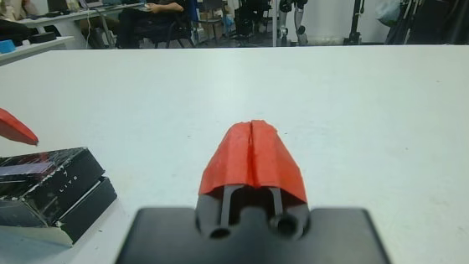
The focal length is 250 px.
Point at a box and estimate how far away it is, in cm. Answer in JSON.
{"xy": [46, 196], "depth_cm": 15.0}
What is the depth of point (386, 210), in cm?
16.7
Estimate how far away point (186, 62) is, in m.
0.529
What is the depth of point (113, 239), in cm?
16.8
